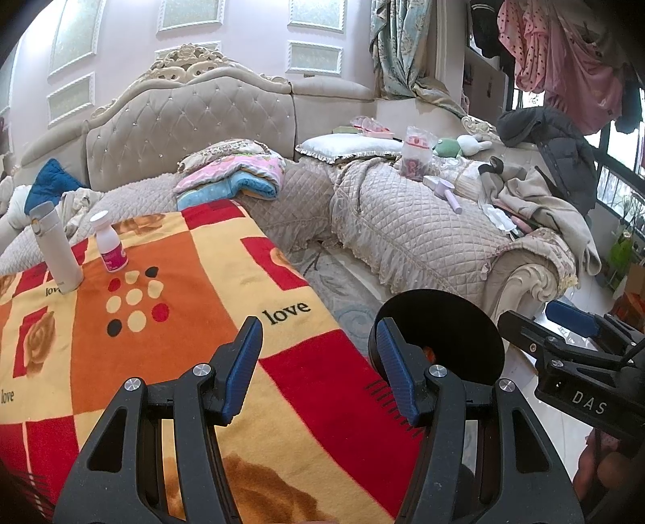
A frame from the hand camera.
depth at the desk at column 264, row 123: can't see any desk
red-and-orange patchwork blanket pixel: column 181, row 290
